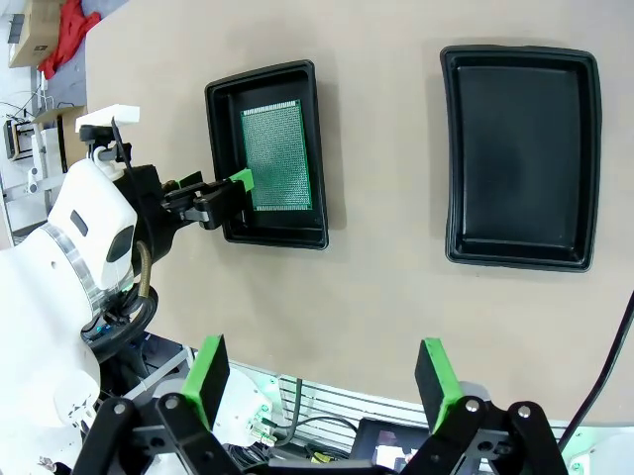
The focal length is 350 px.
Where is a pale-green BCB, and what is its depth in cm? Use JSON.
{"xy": [276, 156], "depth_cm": 38.4}
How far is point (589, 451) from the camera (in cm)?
41.9
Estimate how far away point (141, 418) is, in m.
0.086
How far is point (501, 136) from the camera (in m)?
0.277
